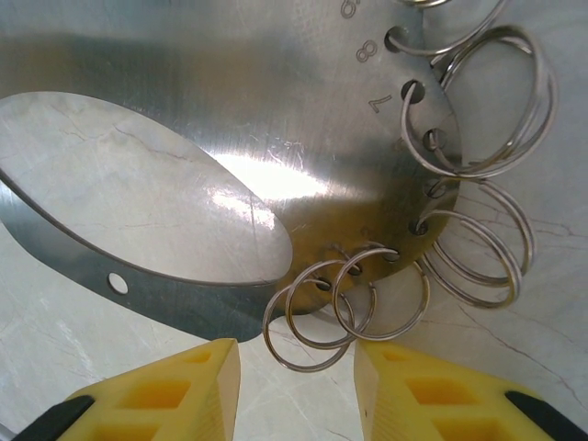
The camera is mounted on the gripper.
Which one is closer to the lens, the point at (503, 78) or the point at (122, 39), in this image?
the point at (503, 78)
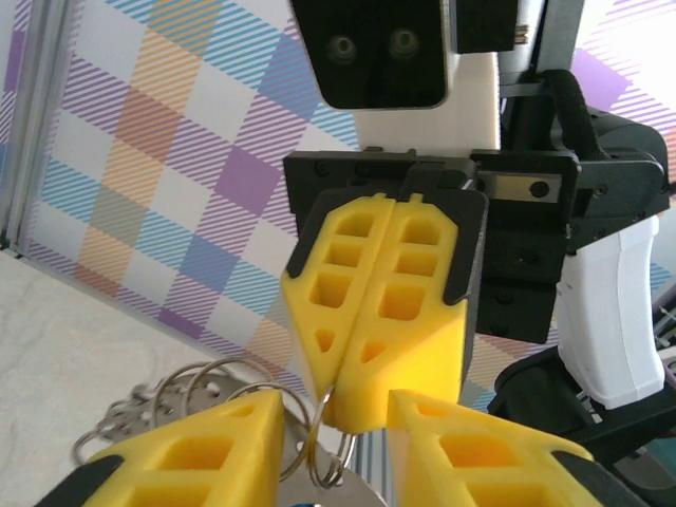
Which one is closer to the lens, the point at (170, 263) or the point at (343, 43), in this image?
the point at (343, 43)
